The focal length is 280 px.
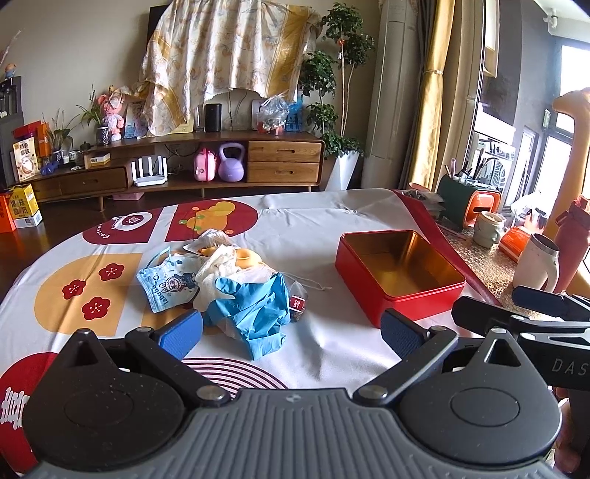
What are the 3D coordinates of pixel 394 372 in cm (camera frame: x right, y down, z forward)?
(2.9, 3.6, 6.8)

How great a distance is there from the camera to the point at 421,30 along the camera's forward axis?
1.334 metres

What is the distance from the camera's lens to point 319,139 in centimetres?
180.7

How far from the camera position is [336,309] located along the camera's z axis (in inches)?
16.58

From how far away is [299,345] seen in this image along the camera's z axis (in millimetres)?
355

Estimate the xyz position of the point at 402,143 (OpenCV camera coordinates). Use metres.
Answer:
(0.802, -0.742, 1.808)

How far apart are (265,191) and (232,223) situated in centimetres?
134.9

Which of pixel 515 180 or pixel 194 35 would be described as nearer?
pixel 194 35

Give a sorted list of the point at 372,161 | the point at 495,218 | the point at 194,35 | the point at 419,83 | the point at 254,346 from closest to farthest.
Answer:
the point at 254,346 < the point at 495,218 < the point at 194,35 < the point at 419,83 < the point at 372,161

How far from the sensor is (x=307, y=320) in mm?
394

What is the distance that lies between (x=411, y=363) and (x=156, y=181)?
200.6 cm

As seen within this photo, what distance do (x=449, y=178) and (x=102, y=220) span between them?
6.410ft

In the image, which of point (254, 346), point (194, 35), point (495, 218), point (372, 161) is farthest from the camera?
point (372, 161)

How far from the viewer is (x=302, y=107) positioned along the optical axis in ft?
6.354

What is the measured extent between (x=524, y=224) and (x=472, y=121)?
137.0 cm

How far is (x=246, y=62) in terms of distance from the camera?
1.581 meters

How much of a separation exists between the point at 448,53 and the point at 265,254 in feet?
6.345

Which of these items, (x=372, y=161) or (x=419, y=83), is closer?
(x=419, y=83)

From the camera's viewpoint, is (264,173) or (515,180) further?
(515,180)

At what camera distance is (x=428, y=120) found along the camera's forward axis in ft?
5.135

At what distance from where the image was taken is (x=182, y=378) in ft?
0.212

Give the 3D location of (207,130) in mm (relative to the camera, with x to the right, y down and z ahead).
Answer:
(-612, -831, 1817)

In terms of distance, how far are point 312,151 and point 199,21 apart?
50.34 inches
